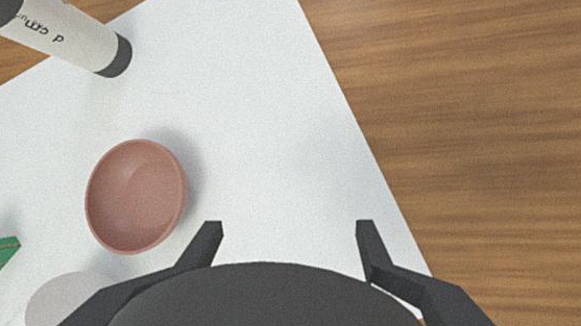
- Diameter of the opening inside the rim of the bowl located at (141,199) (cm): 8.1
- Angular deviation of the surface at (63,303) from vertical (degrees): 0
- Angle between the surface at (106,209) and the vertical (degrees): 39
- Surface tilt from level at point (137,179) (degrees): 0
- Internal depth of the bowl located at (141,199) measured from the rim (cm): 2.0
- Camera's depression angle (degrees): 73
